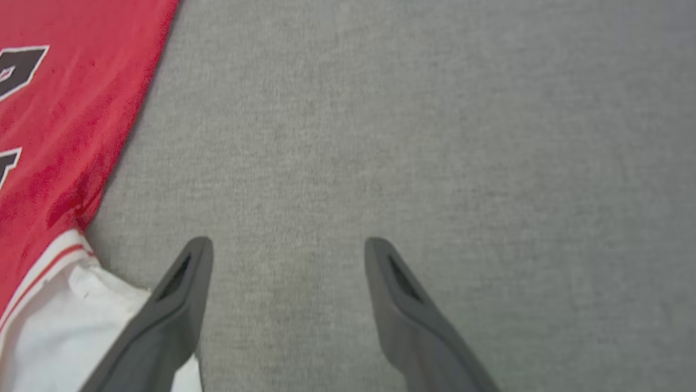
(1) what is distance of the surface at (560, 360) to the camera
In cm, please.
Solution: The camera is 14.4 centimetres from the surface at (560, 360).
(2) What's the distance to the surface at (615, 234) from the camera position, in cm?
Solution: Close to 16.0 centimetres.
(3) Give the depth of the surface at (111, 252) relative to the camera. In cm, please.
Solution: I'd estimate 16.4 centimetres.
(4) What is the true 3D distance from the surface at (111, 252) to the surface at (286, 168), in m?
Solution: Close to 0.091 metres.
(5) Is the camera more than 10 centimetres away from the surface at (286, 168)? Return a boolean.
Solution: True
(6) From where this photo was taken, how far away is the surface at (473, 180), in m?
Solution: About 0.172 metres.
